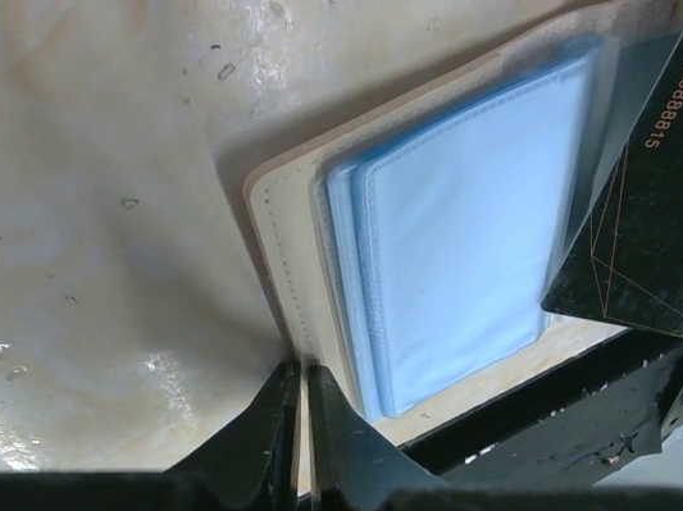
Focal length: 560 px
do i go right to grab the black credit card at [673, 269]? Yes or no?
Yes.
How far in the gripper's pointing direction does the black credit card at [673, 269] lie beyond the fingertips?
16 millimeters.
